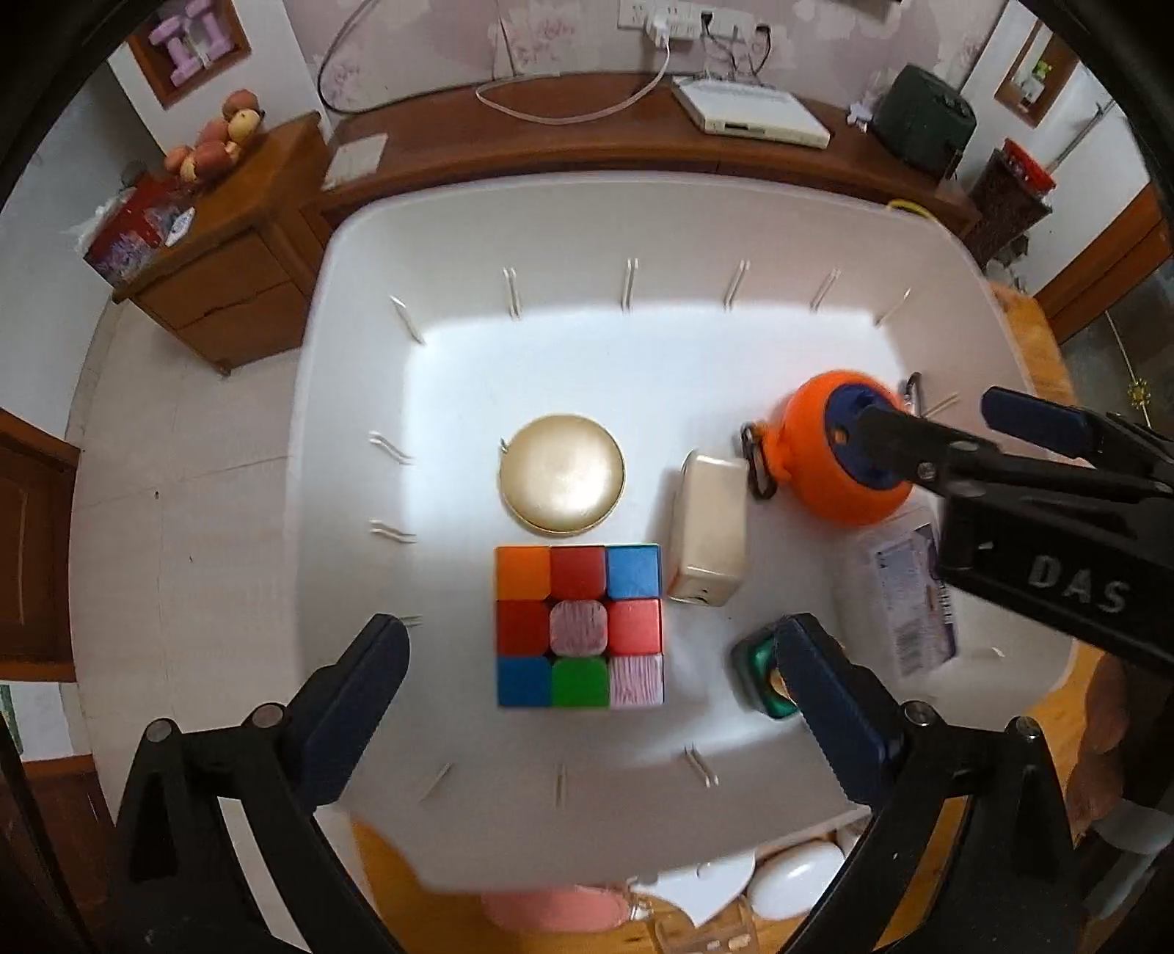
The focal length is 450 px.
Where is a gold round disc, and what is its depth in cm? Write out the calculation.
Location: (563, 473)
Edges: (497, 476), (625, 476)
Size in pixels = 625 - 497 = 128 px
Real size ≈ 5.4 cm
Distance from the camera = focal length · real size / size in pixels = 450 · 5.4 / 128 = 19.0 cm
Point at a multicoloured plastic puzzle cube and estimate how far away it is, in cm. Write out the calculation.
Location: (579, 627)
Edges: (496, 628), (661, 626)
Size in pixels = √((661 - 496)² + (628 - 626)²) = 165 px
Real size ≈ 5.3 cm
Distance from the camera = focal length · real size / size in pixels = 450 · 5.3 / 165 = 14.5 cm
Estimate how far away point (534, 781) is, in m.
0.158
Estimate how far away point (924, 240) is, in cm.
16.3
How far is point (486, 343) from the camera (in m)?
0.218
